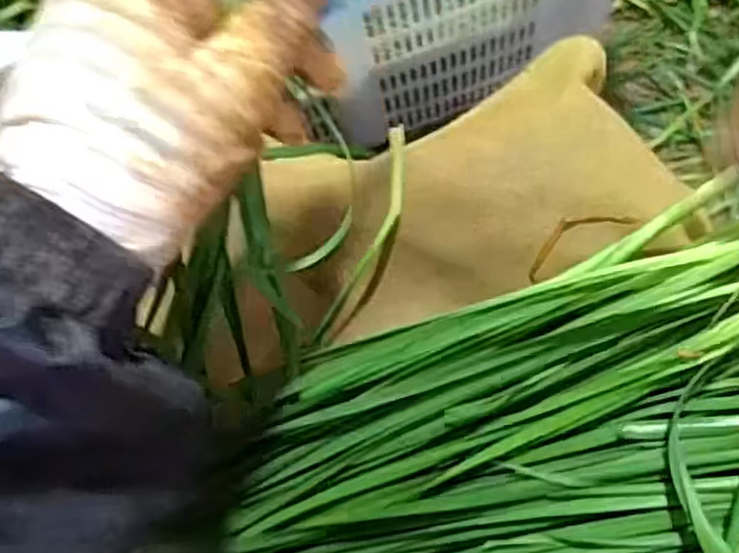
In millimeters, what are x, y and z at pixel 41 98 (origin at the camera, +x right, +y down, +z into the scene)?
(-85, -46, 224)

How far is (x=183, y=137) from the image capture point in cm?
21.9

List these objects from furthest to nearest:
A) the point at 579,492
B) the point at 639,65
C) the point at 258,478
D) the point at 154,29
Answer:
the point at 639,65, the point at 258,478, the point at 579,492, the point at 154,29

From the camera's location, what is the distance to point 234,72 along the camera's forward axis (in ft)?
0.740

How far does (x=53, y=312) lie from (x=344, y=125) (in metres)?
0.639

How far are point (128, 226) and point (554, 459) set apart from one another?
0.194 meters

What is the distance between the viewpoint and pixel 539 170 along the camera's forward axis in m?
0.368

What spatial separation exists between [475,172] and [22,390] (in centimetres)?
22.3

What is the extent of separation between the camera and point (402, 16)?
703 mm

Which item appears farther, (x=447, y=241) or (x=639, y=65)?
(x=639, y=65)

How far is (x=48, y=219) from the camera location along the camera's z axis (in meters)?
0.212

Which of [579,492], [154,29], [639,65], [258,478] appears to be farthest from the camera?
[639,65]

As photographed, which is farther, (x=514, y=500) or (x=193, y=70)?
(x=514, y=500)

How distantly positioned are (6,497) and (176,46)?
13.3 cm

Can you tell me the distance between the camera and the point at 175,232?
8.90 inches

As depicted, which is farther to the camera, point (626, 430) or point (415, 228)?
point (415, 228)

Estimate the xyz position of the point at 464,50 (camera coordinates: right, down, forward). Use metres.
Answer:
(0.103, -0.231, 0.801)

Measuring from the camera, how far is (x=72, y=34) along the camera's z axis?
0.222 meters

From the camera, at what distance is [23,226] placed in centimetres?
21.1

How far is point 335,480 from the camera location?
1.129ft

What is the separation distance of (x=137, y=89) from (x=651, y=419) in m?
0.227

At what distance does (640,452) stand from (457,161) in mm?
163

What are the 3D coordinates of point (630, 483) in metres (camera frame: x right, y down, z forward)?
(0.111, 0.088, 0.296)
